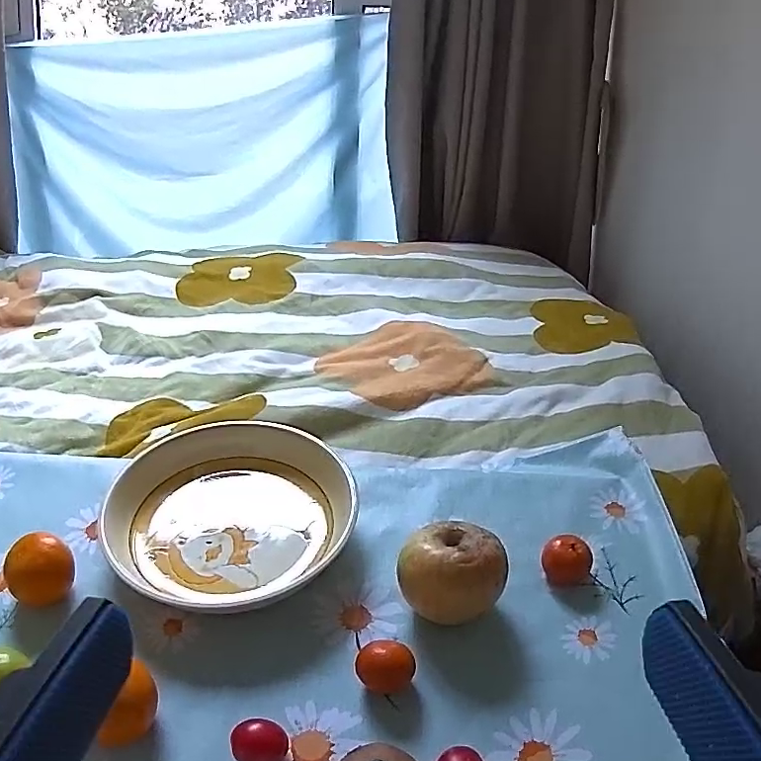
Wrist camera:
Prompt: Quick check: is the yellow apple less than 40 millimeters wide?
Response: Nope

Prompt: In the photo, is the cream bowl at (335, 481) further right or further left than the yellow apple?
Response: Left

